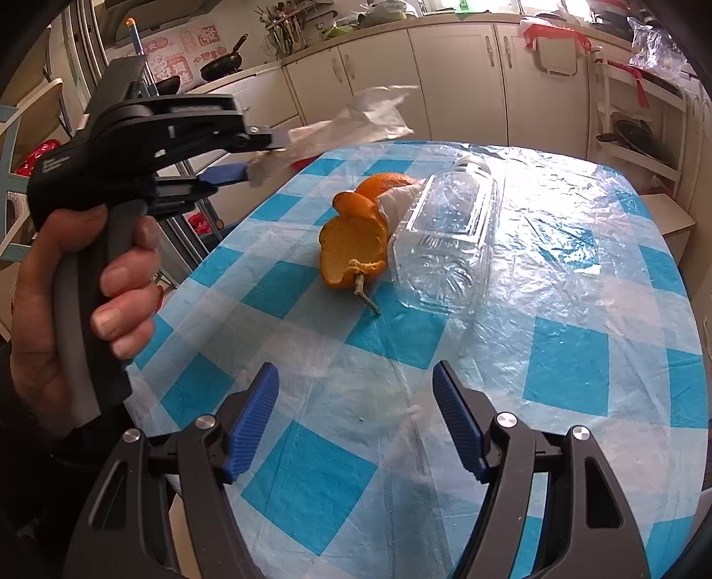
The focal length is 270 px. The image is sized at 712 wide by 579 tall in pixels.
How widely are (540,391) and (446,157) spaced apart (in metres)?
0.32

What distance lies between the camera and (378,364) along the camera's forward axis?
0.15 m

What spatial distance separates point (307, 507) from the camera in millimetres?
104

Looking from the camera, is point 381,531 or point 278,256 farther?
point 278,256

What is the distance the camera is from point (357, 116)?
14.5cm

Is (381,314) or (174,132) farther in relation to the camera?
(381,314)

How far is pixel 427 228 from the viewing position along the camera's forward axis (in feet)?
0.46

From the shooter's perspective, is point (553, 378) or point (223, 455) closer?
point (223, 455)

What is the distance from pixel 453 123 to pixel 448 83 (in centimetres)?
19.5

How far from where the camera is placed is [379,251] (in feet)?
0.61

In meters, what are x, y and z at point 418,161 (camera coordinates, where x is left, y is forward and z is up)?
(-0.085, 0.329, 0.185)

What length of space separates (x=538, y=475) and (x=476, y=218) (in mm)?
137

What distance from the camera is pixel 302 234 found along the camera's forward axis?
0.28 metres

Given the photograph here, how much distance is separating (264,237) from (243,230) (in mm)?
49

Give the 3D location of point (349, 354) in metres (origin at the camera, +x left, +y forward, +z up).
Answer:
(0.004, 0.164, -0.034)

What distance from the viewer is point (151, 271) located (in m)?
0.12

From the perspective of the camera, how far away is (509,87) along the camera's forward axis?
0.71 m

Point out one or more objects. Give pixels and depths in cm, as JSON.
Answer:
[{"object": "desk", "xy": [579, 276], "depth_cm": 14.9}]
